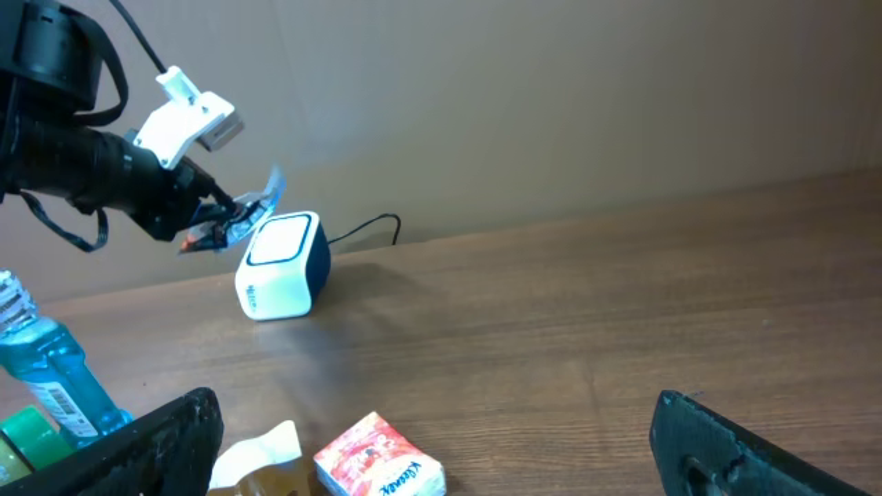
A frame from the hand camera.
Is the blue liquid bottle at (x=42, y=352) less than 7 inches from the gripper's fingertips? no
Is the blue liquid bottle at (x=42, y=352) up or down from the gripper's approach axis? down
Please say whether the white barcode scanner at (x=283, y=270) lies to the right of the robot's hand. no
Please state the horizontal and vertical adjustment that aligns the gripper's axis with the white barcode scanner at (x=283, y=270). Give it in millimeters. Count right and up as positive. [-176, -162]
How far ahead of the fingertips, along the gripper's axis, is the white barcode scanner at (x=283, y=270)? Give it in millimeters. 374
